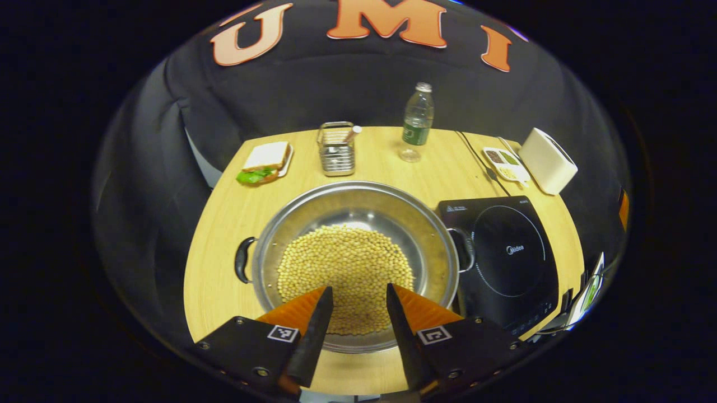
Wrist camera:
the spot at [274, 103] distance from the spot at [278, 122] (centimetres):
9.1
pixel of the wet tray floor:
Not visible
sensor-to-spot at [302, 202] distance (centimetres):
27.3
